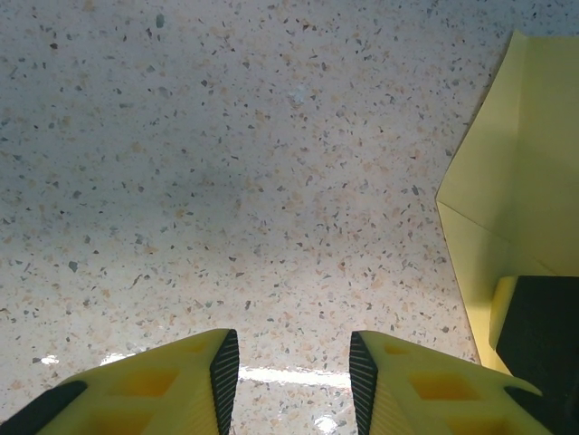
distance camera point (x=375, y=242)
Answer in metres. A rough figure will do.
0.17 metres
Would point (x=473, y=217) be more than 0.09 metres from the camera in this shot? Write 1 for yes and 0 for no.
1
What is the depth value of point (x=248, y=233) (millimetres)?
156 millimetres
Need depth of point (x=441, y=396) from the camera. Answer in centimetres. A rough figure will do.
7 centimetres
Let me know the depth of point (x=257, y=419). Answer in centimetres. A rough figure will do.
16 centimetres
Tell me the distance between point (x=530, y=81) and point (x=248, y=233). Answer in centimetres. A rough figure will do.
17 centimetres
